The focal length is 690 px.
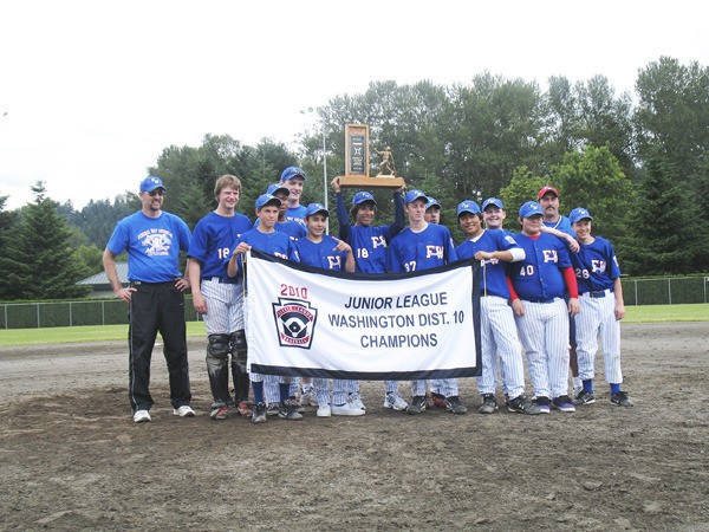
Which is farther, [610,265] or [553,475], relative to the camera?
[610,265]

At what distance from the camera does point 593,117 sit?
208 feet

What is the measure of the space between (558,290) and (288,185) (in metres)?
3.19

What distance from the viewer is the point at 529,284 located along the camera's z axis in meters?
7.09

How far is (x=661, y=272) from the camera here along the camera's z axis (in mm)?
39594

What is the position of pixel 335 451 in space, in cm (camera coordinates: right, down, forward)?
(-15, 143, 531)

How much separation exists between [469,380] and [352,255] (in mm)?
3308

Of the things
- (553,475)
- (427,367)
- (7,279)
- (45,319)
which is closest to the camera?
(553,475)

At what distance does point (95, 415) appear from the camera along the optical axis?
727 centimetres

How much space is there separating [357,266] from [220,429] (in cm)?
225

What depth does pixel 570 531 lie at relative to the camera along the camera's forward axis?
3.56 m

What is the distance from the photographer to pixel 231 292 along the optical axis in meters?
6.99

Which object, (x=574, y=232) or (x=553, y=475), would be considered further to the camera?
(x=574, y=232)

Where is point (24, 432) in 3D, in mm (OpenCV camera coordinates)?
(-3082, 1549, 6410)

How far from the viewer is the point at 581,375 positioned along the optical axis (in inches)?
291

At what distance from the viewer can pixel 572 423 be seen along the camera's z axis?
20.4 feet

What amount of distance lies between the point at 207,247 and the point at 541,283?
345 cm

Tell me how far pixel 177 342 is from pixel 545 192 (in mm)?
4499

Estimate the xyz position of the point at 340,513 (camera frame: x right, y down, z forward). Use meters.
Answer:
(-0.08, 1.40, 3.90)

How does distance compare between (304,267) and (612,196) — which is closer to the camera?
(304,267)

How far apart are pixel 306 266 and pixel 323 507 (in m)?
3.28

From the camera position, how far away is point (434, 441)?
5.56 metres

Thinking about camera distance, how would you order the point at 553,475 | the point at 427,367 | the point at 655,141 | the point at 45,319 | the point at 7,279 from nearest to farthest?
1. the point at 553,475
2. the point at 427,367
3. the point at 45,319
4. the point at 7,279
5. the point at 655,141
